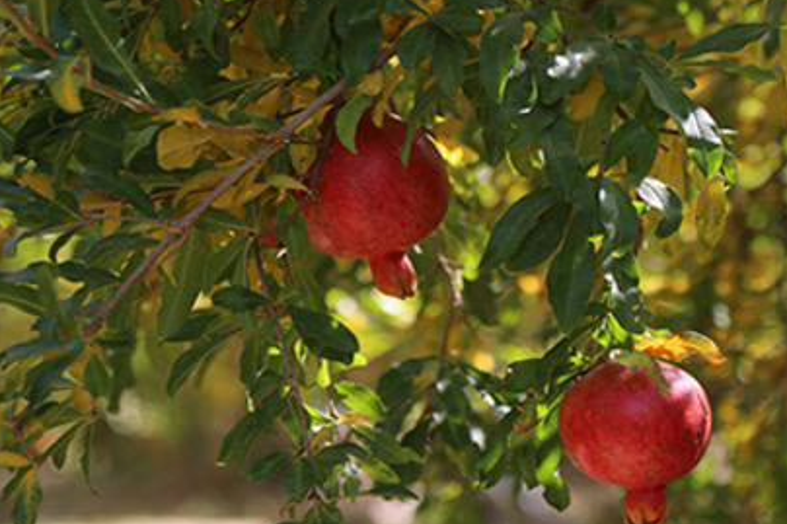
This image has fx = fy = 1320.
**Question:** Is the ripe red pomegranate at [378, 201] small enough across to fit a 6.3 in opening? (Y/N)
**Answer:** Y

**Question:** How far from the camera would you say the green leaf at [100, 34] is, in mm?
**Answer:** 623 mm

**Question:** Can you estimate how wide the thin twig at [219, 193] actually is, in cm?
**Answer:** 0.6 cm

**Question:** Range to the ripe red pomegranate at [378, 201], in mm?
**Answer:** 715 mm

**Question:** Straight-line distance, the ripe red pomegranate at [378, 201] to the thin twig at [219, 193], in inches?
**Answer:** 3.7 in

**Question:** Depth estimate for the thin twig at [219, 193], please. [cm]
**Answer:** 65.7 cm

